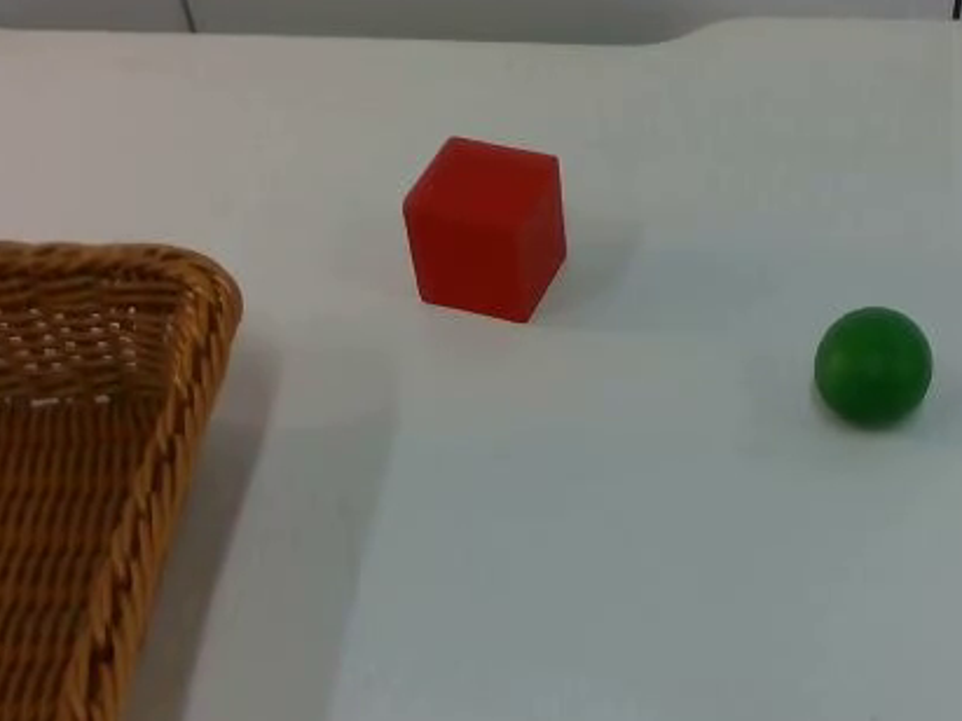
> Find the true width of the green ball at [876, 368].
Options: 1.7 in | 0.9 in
1.7 in
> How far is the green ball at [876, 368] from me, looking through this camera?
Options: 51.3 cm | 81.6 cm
51.3 cm
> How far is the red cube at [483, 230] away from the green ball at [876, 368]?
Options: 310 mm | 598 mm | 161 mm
161 mm
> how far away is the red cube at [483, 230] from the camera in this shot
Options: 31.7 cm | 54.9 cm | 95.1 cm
54.9 cm
